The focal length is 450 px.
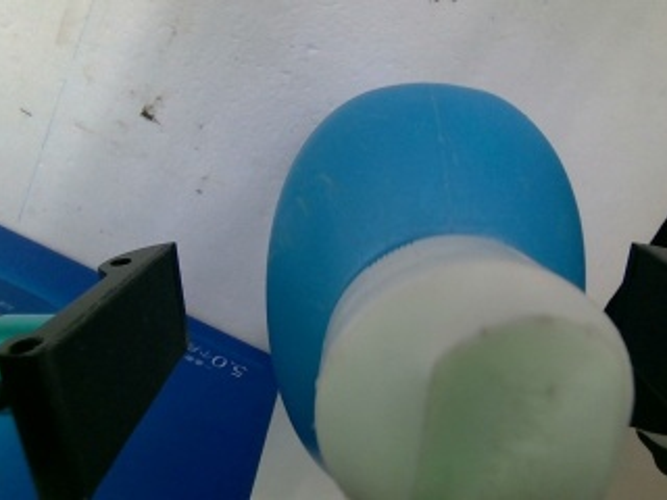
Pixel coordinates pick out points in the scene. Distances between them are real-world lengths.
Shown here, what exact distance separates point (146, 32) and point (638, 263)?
8.66 inches

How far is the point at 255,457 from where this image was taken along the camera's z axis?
0.580 ft

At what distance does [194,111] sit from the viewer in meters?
0.221

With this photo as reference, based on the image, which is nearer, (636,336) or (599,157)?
(636,336)

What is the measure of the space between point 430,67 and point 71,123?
0.175 m

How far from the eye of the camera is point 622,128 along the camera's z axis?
217 millimetres

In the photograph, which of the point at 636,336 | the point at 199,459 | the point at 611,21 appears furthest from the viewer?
the point at 611,21

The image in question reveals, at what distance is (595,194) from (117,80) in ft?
0.798

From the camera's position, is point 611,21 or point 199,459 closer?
point 199,459

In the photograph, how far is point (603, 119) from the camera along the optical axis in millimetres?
217

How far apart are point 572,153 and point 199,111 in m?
0.186

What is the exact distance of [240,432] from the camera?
18.5cm

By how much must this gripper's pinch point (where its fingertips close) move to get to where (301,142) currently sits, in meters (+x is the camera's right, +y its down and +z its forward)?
(-0.032, -0.059, 0.111)

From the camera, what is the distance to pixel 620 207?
22.7cm

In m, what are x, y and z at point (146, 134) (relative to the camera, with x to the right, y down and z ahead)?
(-0.091, -0.056, 0.224)

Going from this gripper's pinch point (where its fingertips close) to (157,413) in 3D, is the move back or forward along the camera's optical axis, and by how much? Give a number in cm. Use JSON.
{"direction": "forward", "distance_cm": 6.0}

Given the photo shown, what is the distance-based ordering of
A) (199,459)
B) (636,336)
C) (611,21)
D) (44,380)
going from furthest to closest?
(611,21), (199,459), (636,336), (44,380)

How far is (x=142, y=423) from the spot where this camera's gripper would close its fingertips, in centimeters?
11.4

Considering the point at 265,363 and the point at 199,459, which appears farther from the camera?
the point at 265,363

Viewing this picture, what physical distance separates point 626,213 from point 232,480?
0.736ft

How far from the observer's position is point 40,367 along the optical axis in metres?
0.060

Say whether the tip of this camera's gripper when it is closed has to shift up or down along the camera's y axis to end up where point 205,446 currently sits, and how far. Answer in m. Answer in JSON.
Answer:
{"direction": "down", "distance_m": 0.066}

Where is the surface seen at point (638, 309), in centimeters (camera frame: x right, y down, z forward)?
(6.3, 1.2, 8.9)

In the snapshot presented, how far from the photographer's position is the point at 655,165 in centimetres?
22.1

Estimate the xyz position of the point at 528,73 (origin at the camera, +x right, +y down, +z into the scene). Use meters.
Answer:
(0.094, -0.085, 0.212)

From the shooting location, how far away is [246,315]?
0.246 meters

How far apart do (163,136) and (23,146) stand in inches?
2.71
